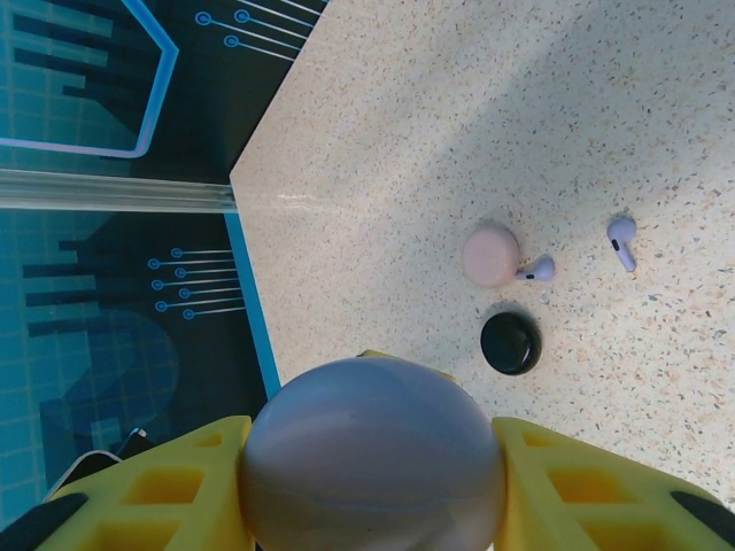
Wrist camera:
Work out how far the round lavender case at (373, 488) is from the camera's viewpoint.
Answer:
About 0.077 m
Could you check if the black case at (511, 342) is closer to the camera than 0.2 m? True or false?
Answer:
False
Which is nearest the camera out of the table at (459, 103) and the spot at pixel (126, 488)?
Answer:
The spot at pixel (126, 488)
